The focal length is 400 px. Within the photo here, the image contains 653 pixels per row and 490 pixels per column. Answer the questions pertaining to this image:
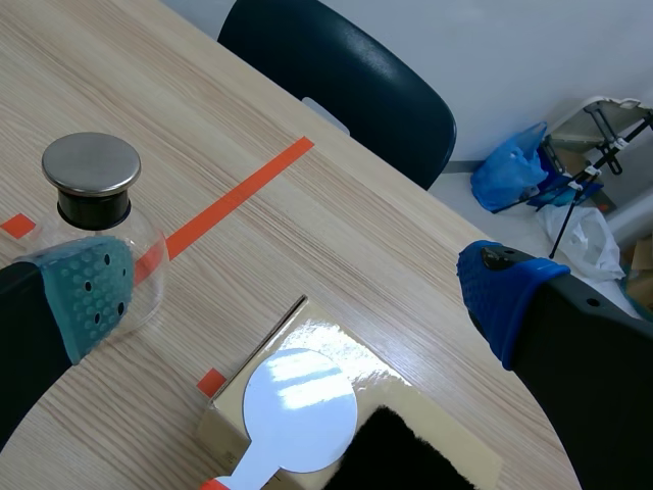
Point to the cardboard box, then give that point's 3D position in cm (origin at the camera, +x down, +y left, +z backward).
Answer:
[327,331], at (6.0, 0.4, -26.9)

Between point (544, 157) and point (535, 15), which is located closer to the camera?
point (535, 15)

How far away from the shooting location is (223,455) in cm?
27.1

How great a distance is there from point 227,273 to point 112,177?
0.581 feet

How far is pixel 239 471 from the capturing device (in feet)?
0.676

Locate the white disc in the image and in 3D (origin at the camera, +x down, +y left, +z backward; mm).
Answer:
(298, 409), at (98, 20, -233)

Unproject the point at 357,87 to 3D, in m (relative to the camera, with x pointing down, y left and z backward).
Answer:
(-0.244, -0.039, -0.626)

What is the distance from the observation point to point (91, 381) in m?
0.294

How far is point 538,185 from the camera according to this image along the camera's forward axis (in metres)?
1.805

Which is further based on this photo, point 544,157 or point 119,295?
point 544,157

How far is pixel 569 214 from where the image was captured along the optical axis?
5.531ft

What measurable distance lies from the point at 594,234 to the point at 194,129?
1.798m

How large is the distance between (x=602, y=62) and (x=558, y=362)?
1.943m

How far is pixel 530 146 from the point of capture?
172.1 centimetres

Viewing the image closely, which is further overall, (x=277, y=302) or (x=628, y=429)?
(x=277, y=302)

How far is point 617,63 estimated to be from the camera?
160.0 centimetres

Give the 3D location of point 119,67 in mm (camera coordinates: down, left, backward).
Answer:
(-218, 266, -493)

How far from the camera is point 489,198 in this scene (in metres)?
1.787

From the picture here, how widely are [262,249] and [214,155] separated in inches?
5.39
